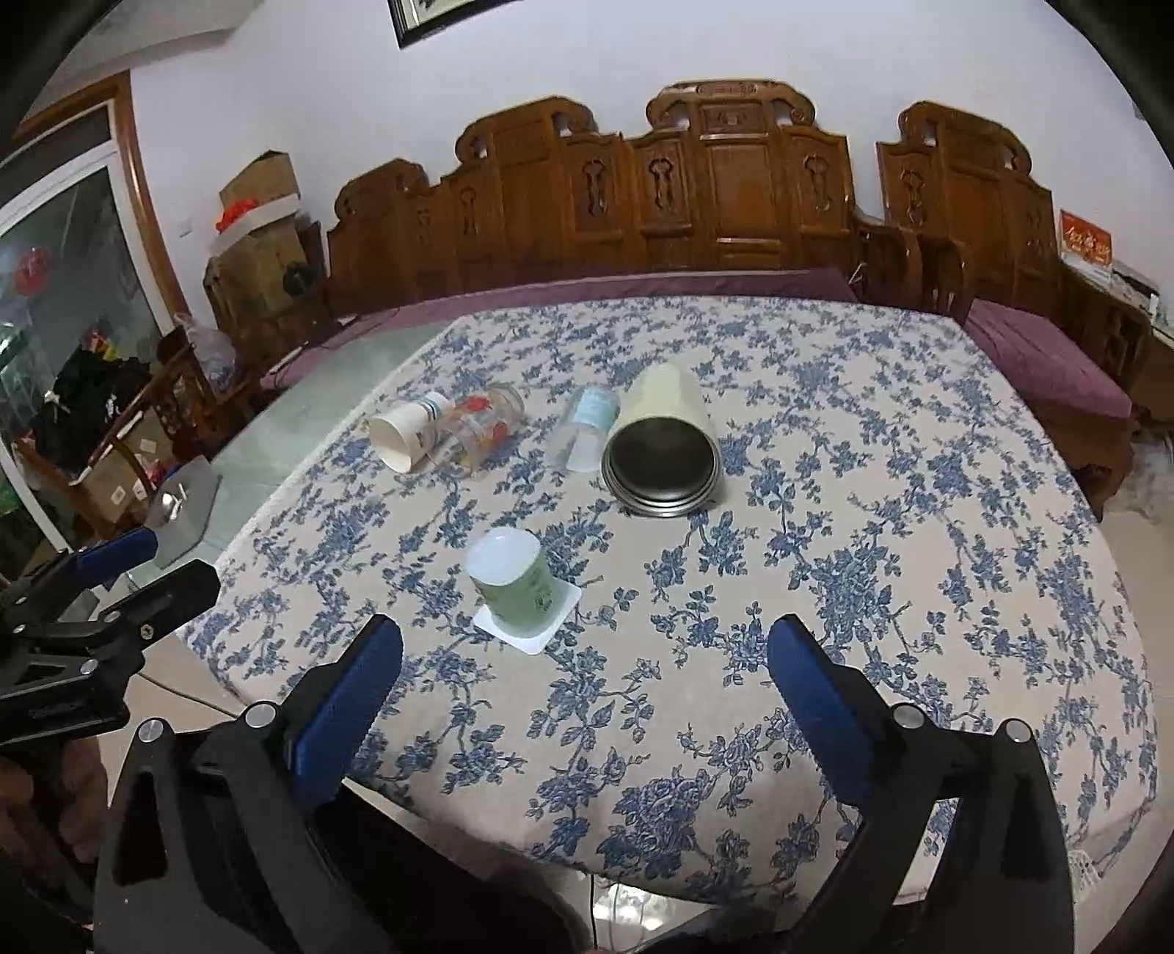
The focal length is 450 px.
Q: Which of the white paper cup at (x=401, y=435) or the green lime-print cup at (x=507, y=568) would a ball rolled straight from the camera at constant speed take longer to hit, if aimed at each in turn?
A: the white paper cup
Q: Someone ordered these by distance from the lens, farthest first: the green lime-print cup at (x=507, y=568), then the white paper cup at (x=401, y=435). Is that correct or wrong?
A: wrong
